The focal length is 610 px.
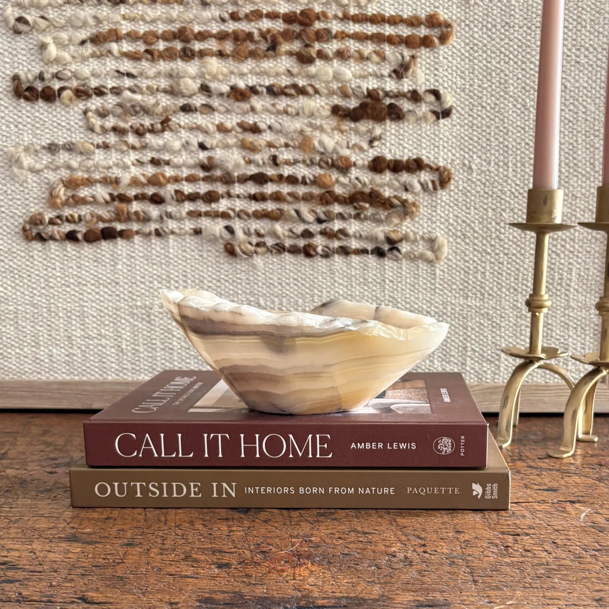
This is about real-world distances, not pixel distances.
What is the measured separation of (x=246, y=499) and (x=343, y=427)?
0.08 meters

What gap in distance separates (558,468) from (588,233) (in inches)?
10.9

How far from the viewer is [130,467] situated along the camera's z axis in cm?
43

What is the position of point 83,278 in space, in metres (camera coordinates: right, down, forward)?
(-0.24, -0.03, 0.67)

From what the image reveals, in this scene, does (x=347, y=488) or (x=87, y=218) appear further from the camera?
(x=87, y=218)

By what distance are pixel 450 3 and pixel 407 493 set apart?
1.62ft

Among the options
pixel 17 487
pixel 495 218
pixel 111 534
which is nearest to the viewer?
pixel 111 534

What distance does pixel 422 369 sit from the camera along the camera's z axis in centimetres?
68

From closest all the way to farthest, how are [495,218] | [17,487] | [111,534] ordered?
[111,534]
[17,487]
[495,218]

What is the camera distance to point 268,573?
0.34 m

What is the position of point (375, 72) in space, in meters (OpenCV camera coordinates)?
(0.07, -0.24, 0.64)

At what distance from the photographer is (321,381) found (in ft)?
1.40

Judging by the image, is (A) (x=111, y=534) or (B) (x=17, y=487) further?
(B) (x=17, y=487)

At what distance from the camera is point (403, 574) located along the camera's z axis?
0.34 meters

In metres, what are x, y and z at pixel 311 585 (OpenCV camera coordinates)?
(0.00, 0.15, 0.33)

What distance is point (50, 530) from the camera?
0.39 metres

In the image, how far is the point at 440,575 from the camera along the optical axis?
13.4 inches

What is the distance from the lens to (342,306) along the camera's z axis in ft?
1.69

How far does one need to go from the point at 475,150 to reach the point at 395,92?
0.10m

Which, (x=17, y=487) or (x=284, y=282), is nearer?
(x=17, y=487)

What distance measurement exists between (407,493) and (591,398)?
235mm

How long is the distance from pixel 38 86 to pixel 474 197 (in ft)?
1.57

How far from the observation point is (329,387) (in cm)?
43
